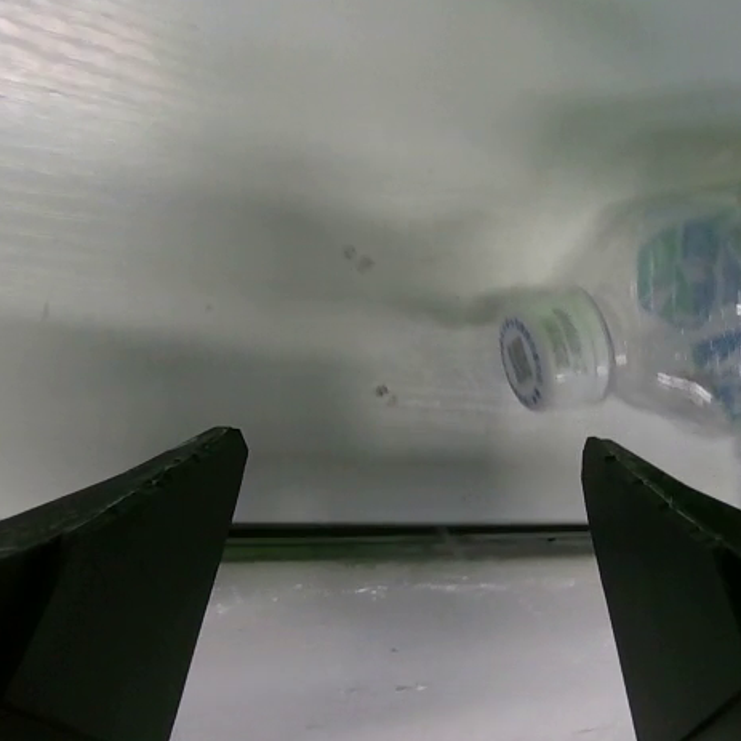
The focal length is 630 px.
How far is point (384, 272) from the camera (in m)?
0.18
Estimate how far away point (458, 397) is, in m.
0.20
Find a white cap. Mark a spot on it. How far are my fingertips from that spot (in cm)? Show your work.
Where the fingertips would meet: pixel (408, 449), depth: about 14.9 cm
White cap: pixel (554, 351), depth: about 15.3 cm
Forward = object depth - fingertip depth = 15.3 - 14.9 = 0.4 cm
Right of the fingertips: about 3.5 cm
Down from the fingertips: about -2.3 cm
Distance = sqrt(forward^2 + right^2 + down^2) = sqrt(0.4^2 + 3.5^2 + (-2.3)^2) = 4.2 cm
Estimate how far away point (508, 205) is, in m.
0.18
